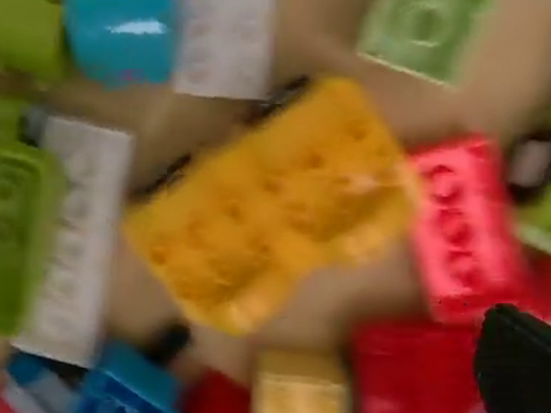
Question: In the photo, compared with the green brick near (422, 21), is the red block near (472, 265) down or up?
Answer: down

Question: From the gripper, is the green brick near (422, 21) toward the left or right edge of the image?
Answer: right

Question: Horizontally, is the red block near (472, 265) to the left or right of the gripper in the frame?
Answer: right

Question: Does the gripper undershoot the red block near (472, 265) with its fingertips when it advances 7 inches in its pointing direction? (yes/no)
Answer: no

